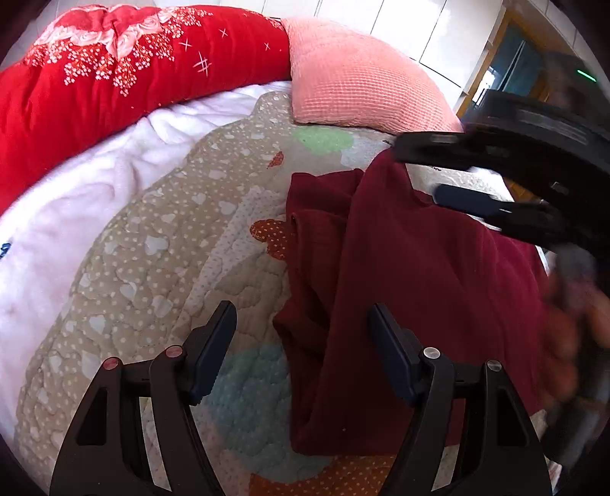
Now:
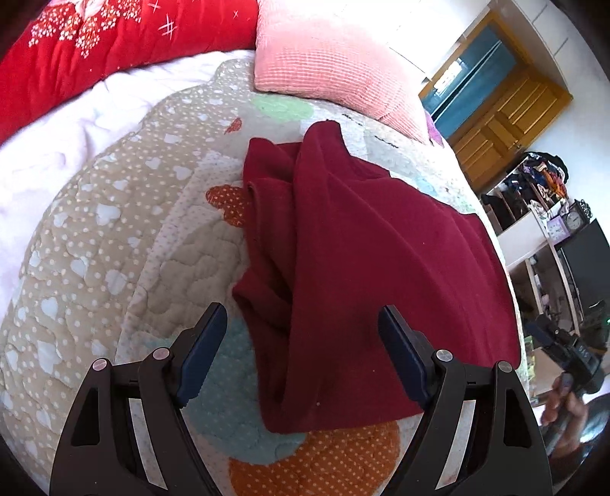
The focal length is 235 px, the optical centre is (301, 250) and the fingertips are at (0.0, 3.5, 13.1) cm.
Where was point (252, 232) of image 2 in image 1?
[294, 263]
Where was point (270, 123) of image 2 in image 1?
[311, 155]
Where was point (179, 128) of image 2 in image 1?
[223, 164]
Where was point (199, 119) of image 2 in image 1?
[242, 154]
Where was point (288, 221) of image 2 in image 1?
[331, 251]
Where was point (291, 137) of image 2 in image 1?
[332, 168]
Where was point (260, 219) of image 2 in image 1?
[301, 249]
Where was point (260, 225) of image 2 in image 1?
[301, 255]
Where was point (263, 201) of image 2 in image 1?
[304, 231]
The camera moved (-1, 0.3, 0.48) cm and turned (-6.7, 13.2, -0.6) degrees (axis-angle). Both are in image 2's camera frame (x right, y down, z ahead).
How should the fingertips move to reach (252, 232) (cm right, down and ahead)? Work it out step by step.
Match in image 1: (294, 263)
Lens distortion: small
Corrected for the turn = (294, 263) rotated by (6.7, -13.2, 0.6) degrees = (238, 235)
Shift in x = 238 − 252 = -14 px
Pixels from centre = 238 − 301 = -63 px
Depth = (focal length × move right − pixels from centre × move ahead) / shift = (235 × (-1) − (-63) × 0.48) / (-14) = (-235 − (-30.24)) / (-14) = -204.76 / (-14) = 14.6 cm
Right of the camera = (x − centre x) × depth / focal length = (252 − 301) × 14.6 / 235 = -3.0 cm
Down from the camera = (y − centre y) × depth / focal length = (232 − 250) × 14.6 / 235 = -1.1 cm
Offset = (right, down, depth) − fingertips = (-3.0, -1.1, 14.6) − (0.0, 3.5, 13.1) = (-3.0, -4.6, 1.5) cm
Between the fingers? no
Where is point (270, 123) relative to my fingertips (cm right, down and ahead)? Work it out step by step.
Match in image 1: (311, 155)
Lens distortion: too large to triangulate
Estimated depth ≈ 24.0 cm
Right of the camera ≈ -3.6 cm
Down from the camera ≈ -14.5 cm
Offset = (right, down, depth) − fingertips = (-3.6, -14.5, 24.0) − (0.0, 3.5, 13.1) = (-3.6, -18.0, 10.9) cm
Between the fingers? no
